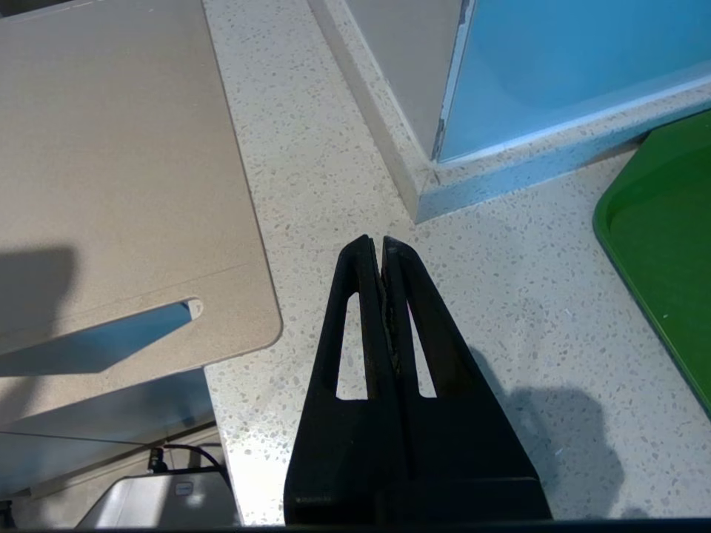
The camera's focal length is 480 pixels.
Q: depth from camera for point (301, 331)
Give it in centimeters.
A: Approximately 31.2 centimeters.
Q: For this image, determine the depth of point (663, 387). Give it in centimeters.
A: Approximately 28.7 centimeters.
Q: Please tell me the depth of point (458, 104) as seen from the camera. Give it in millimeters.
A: Approximately 261 millimeters.
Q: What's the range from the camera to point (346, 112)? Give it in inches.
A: Approximately 15.3 inches.
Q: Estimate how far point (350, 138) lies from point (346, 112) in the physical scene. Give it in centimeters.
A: Approximately 2.7 centimeters.
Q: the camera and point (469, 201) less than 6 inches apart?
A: No.
